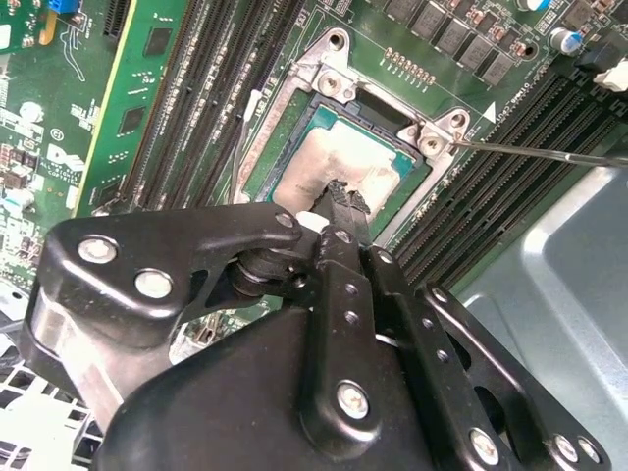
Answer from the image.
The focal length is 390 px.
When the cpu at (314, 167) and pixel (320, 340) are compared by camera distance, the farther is the cpu at (314, 167).
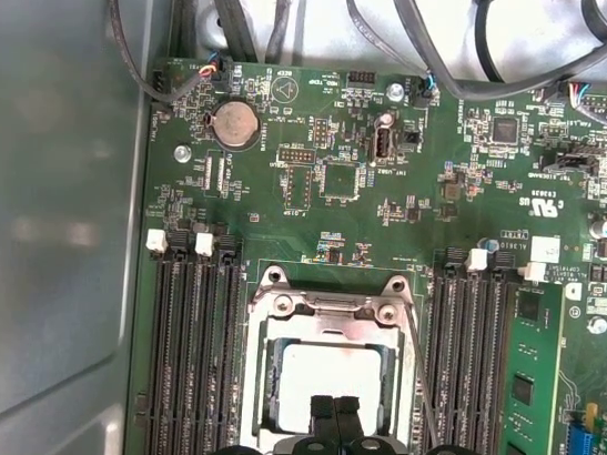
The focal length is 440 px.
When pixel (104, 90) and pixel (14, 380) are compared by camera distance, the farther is pixel (104, 90).
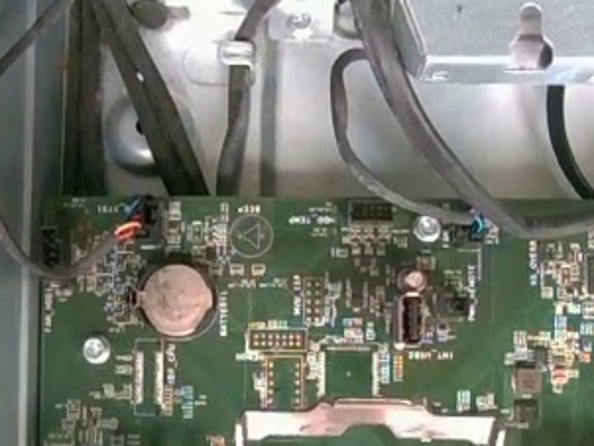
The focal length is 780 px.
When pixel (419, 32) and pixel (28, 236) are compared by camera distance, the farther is pixel (28, 236).
